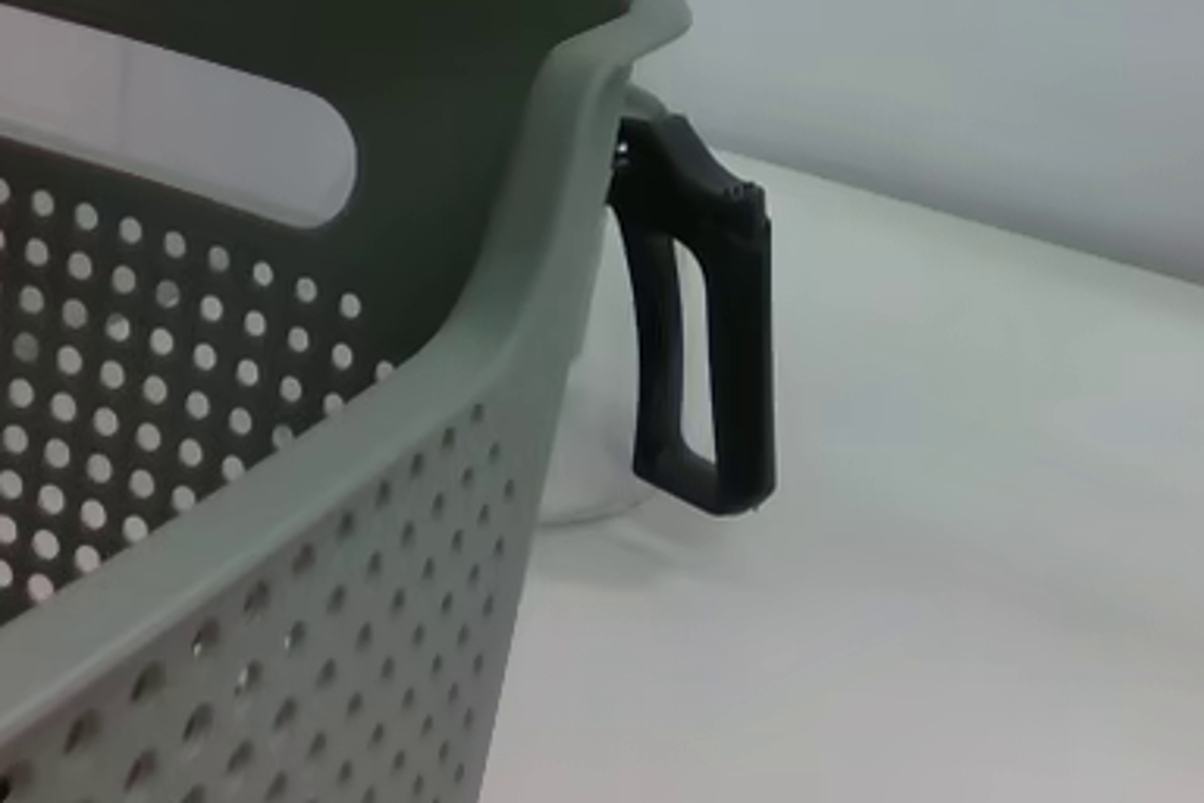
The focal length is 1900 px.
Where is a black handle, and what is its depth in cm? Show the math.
Location: (675, 196)
Edge pixels: (689, 122), (698, 505)
Span in pixels = sqrt((698 - 689)**2 + (505 - 122)**2) = 383 px
Actual span ~ 10.4 cm
Distance from the camera = focal length * actual span / span in pixels = 1900 * 10.4 / 383 = 51.6 cm
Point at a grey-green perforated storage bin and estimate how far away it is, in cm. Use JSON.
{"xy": [167, 450], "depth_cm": 37.5}
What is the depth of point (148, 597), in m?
0.177
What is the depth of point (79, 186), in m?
0.373
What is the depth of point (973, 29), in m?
0.895
